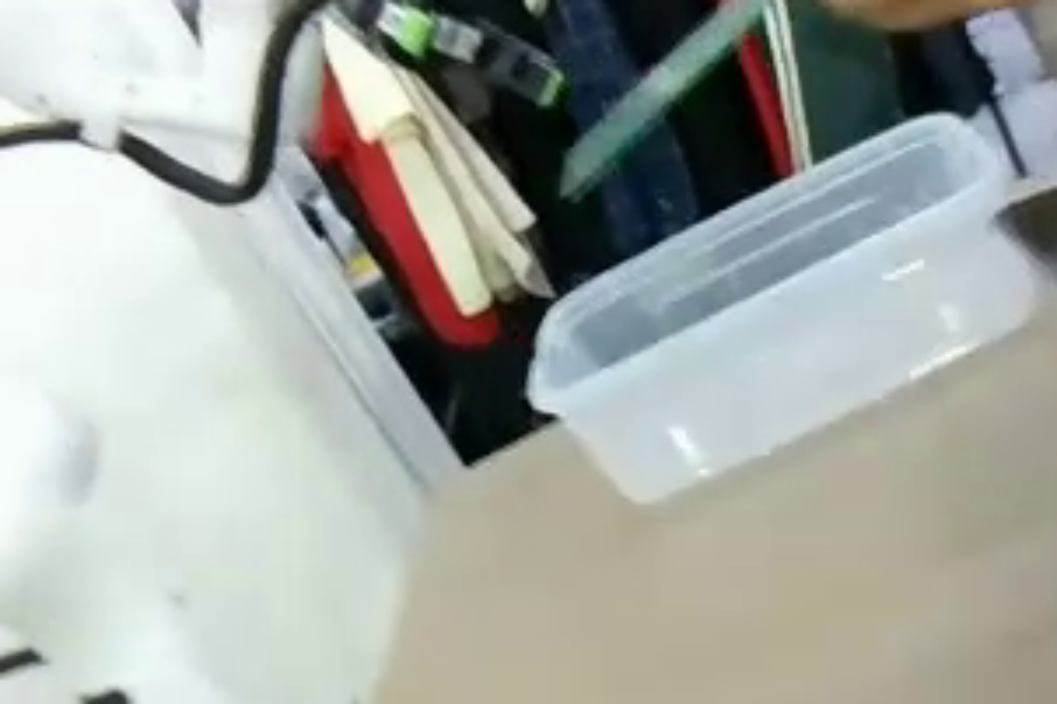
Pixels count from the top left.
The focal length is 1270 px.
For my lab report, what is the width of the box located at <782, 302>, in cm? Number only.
29.0

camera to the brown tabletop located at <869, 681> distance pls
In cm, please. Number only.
55.2

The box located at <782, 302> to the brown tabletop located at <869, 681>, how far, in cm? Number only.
25.4

